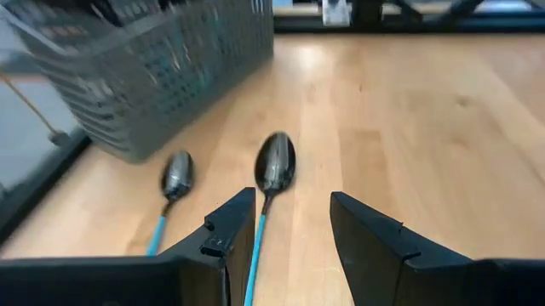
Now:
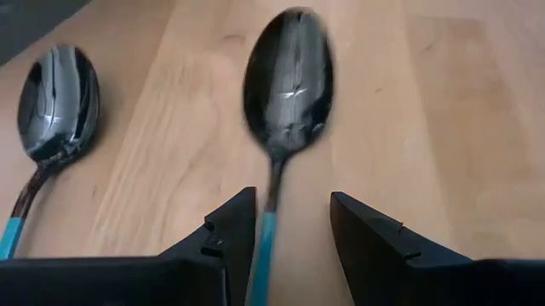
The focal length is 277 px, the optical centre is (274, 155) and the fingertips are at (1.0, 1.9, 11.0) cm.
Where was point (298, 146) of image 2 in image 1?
[277, 190]
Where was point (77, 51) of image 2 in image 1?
[187, 153]
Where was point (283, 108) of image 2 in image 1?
[271, 173]
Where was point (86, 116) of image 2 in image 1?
[190, 176]
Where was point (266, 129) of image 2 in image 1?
[263, 182]
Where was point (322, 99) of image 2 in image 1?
[287, 169]
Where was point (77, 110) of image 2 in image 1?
[186, 174]
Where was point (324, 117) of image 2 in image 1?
[289, 178]
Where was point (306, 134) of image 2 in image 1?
[280, 184]
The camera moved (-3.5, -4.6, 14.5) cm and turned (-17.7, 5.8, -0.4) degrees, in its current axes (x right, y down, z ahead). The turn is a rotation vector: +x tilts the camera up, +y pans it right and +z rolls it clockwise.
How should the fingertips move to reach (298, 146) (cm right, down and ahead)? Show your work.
In image 1: (277, 190)
Lens distortion: small
Corrected for the turn = (277, 190) rotated by (17.7, -5.8, 0.4) degrees = (249, 103)
Parallax in x = 249 - 298 = -49 px
Pixels from centre = 249 - 274 = -25 px
Depth = (focal length * move right - pixels from centre * move ahead) / parallax = (277 * (-3.5) - (-25) * 14.5) / (-49) = (-969.5 - (-362.5)) / (-49) = -607 / (-49) = 12.4 cm
Right of the camera = (x - centre x) * depth / focal length = (298 - 274) * 12.4 / 277 = 1.1 cm
Down from the camera = (y - centre y) * depth / focal length = (146 - 155) * 12.4 / 277 = -0.4 cm
Offset = (right, down, depth) - fingertips = (1.1, -0.4, 12.4) - (1.0, 1.9, 11.0) = (0.1, -2.3, 1.4) cm
Would closing now pinch that exact spot? no
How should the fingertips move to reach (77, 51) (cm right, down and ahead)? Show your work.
In image 1: (187, 153)
Lens distortion: small
Corrected for the turn = (187, 153) rotated by (17.7, -5.8, 0.4) degrees = (150, 62)
Parallax in x = 150 - 77 = 73 px
Pixels from centre = 150 - 274 = -124 px
Depth = (focal length * move right - pixels from centre * move ahead) / parallax = (277 * (-3.5) - (-124) * 14.5) / 73 = (-969.5 - (-1798)) / 73 = 828.5 / 73 = 11.3 cm
Right of the camera ≈ -8.2 cm
Down from the camera ≈ -4.4 cm
Offset = (right, down, depth) - fingertips = (-8.2, -4.4, 11.3) - (1.0, 1.9, 11.0) = (-9.2, -6.3, 0.3) cm
Would closing now pinch that exact spot? no
